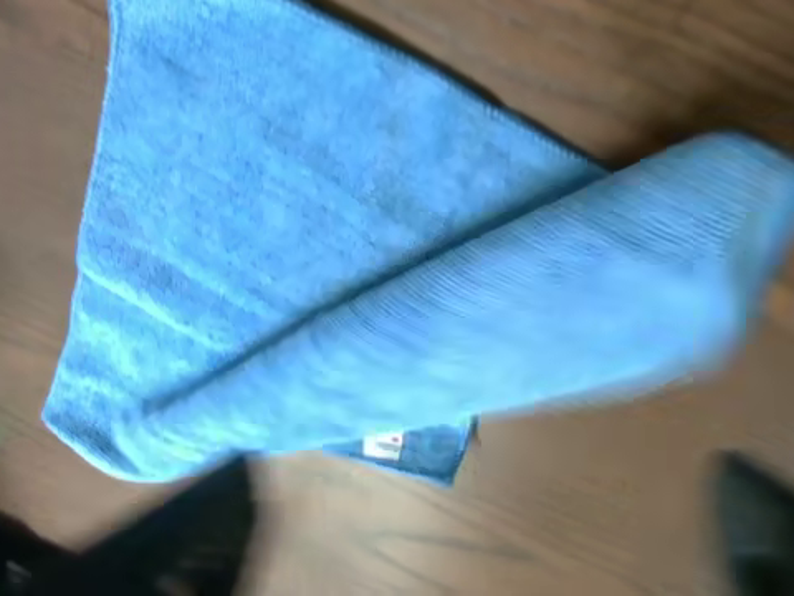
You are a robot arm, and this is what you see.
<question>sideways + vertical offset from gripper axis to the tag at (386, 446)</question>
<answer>0.048 m to the left, 0.115 m down</answer>
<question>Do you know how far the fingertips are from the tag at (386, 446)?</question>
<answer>0.194 m</answer>
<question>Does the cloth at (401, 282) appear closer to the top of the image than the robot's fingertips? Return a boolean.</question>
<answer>true</answer>
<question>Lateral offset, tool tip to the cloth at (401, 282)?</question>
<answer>0.033 m to the left</answer>
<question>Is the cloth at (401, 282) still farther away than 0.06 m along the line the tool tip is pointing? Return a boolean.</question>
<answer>true</answer>
